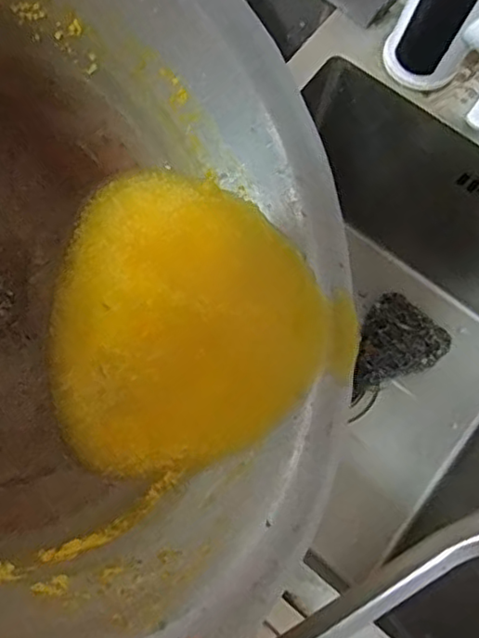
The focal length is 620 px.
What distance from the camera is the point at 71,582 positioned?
0.31 m

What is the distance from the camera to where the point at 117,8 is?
0.36 meters

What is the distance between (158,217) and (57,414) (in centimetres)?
15.0

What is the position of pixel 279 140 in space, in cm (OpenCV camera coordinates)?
(2.7, -12.2, 42.2)

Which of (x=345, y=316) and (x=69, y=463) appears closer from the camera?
(x=69, y=463)

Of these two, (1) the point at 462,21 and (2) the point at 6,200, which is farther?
(1) the point at 462,21

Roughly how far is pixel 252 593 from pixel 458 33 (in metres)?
0.39

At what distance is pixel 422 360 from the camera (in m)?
0.66

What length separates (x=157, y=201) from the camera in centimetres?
43.4

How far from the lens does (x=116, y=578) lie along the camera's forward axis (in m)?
0.32

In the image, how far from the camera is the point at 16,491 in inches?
13.77

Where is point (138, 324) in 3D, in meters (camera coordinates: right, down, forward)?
(-0.068, 0.003, 0.415)

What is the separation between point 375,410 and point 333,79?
0.34 m

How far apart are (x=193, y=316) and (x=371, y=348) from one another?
0.917 feet

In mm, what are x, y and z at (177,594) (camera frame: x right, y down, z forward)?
(-31, 135, 316)

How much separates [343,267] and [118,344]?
0.17 metres

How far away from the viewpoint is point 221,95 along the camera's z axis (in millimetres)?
410

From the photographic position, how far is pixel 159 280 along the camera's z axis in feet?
1.39

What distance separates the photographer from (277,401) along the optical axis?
410 millimetres

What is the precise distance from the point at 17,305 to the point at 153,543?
0.17m
